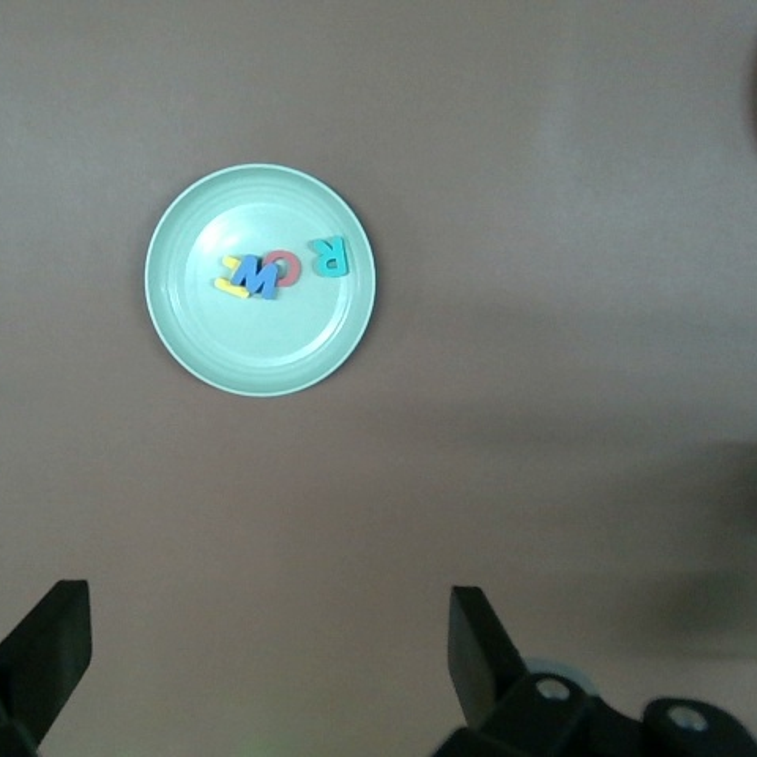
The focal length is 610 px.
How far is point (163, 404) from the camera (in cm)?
57.7
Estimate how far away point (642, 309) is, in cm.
56.5
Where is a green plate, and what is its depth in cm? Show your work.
Pixel: (253, 346)
Edges: (260, 164), (260, 395)
Size in the image = 395 - 164 = 231 px
True size ≈ 19.8 cm
Depth = focal length * true size / size in the image = 610 * 19.8 / 231 = 52.3 cm
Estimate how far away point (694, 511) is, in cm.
61.3
